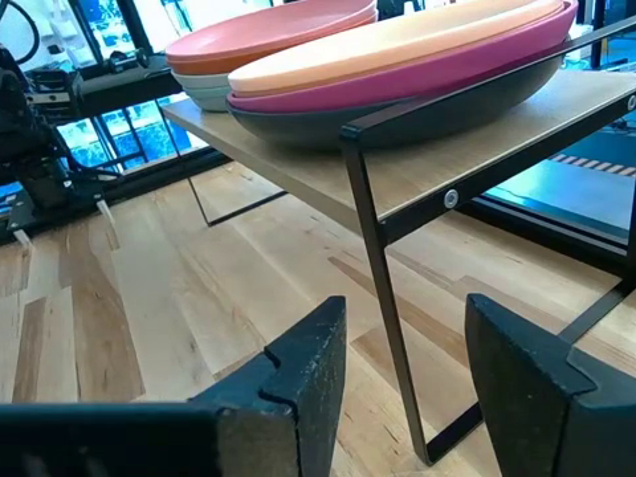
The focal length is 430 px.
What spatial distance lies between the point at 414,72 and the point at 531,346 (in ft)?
0.432

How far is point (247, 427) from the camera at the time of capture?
0.134 feet

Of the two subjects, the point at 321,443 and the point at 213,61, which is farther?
the point at 213,61

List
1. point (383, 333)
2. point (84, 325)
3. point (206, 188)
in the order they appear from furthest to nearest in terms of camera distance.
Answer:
1. point (206, 188)
2. point (84, 325)
3. point (383, 333)

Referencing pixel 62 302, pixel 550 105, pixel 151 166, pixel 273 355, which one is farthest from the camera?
pixel 151 166

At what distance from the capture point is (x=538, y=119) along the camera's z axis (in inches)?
7.66

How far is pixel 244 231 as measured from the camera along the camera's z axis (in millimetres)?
514

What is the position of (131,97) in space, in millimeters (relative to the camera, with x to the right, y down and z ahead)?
(-412, -315, 1007)

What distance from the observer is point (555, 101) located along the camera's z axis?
8.34 inches

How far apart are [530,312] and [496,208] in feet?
0.449

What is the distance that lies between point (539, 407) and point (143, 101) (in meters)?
1.101

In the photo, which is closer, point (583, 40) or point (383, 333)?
point (583, 40)

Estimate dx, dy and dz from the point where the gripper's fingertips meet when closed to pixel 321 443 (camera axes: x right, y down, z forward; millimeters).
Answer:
(-22, 16, -34)

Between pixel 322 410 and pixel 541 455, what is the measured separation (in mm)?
36

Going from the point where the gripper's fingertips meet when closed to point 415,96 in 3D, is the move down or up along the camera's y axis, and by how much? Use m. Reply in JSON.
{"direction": "up", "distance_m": 0.079}

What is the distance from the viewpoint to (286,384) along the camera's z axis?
63 mm

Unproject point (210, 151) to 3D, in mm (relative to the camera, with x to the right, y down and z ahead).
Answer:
(-191, -156, 798)

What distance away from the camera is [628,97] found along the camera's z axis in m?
0.204

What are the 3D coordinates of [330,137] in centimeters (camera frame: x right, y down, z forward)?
(0.7, -4.8, 20.6)

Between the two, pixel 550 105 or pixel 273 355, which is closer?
pixel 273 355

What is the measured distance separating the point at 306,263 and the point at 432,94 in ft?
0.873

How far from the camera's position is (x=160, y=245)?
1.742 ft

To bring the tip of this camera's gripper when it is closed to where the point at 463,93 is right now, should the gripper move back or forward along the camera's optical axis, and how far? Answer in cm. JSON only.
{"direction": "forward", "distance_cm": 5.6}

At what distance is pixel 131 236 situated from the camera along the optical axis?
1.900 feet

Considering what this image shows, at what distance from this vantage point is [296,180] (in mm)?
206

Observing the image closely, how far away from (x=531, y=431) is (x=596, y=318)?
9.90 inches

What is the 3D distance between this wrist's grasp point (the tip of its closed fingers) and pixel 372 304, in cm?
23.8
